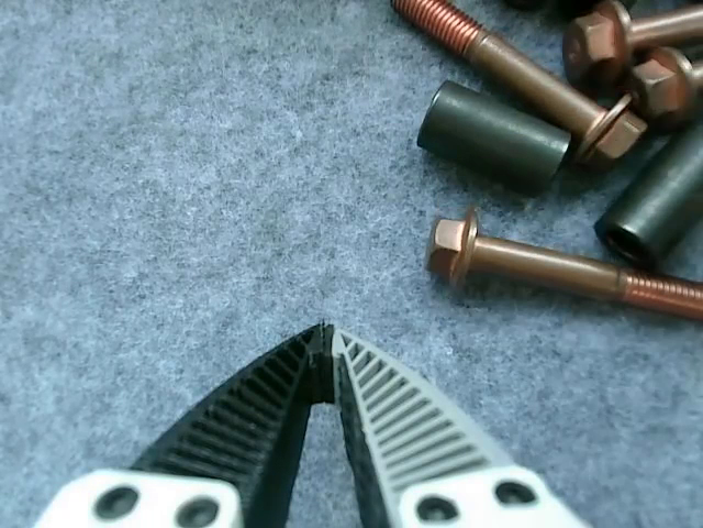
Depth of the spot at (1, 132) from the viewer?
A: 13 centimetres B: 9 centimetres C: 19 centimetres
C
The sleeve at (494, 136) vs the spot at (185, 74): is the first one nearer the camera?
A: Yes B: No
A
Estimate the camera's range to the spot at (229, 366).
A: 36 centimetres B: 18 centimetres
B
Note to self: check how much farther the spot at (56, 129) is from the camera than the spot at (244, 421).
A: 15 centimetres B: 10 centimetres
B
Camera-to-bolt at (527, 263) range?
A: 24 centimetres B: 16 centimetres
B
